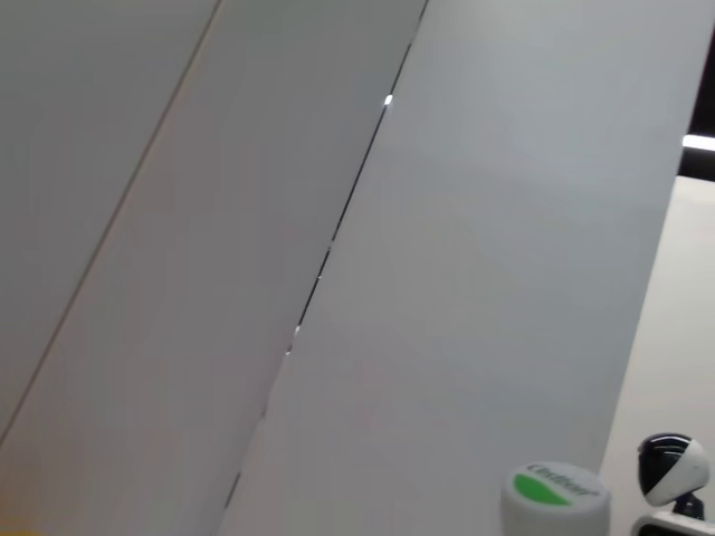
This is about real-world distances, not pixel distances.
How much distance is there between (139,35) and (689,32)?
74.9 cm

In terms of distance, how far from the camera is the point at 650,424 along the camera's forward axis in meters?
2.592

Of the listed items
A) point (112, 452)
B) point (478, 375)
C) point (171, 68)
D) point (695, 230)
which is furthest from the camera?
point (695, 230)

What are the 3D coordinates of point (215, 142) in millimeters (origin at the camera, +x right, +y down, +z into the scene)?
(-123, -118, 623)

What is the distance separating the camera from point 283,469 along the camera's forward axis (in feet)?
2.732

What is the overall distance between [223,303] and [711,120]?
3709 millimetres

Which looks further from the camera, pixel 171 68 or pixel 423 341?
pixel 423 341

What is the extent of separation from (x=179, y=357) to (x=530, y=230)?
1.535ft

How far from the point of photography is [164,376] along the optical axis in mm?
644

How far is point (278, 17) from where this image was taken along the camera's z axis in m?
0.666

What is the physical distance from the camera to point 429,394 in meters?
0.826

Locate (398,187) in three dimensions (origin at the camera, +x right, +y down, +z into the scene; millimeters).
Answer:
(67, -115, 933)

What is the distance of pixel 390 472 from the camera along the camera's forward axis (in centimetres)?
80.4

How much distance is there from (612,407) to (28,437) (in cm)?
59.9

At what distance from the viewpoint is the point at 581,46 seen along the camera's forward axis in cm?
94.4

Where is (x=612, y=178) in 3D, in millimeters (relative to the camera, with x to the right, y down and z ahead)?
(333, -118, 869)

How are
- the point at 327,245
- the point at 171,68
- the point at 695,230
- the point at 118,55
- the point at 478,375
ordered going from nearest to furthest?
the point at 118,55 < the point at 171,68 < the point at 478,375 < the point at 327,245 < the point at 695,230

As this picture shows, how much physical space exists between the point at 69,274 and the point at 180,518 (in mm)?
362

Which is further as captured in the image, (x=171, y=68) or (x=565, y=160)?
(x=565, y=160)

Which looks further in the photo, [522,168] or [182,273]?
[522,168]

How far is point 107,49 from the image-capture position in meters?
0.476

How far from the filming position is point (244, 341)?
0.770 metres

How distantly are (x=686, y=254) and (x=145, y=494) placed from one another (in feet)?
9.201
